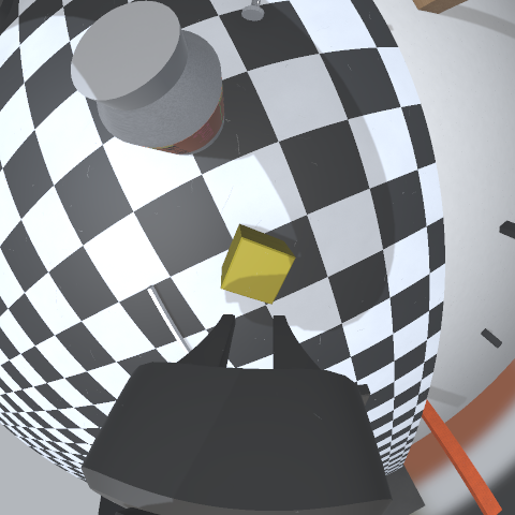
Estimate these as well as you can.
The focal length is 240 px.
Aligning the TCP with the hex key at (167,319) requires a shift to the left.
The gap between the jaw tips and the block at (255,265) is about 3 cm.
Moving straight along its axis, the tool tip reaches the level of the hex key at (167,319) after 3 cm.
The bottle at (151,78) is positioned to the gripper's left.
The lateral and vertical move bringing the gripper in line with the bolt at (253,11) is 0 cm left and 19 cm up.
I need to move sideways to line up with the spot at (382,296), and the move is 11 cm right.
In the left-right direction, the spot at (215,308) is displaced from the claw by 3 cm left.
